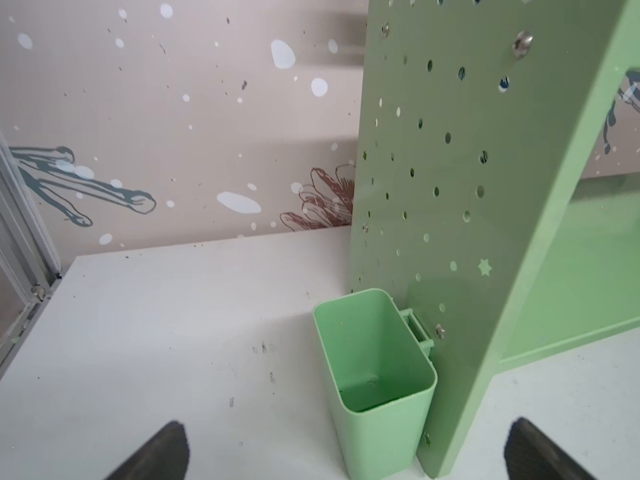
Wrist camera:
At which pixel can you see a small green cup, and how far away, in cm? <378, 381>, 30 cm
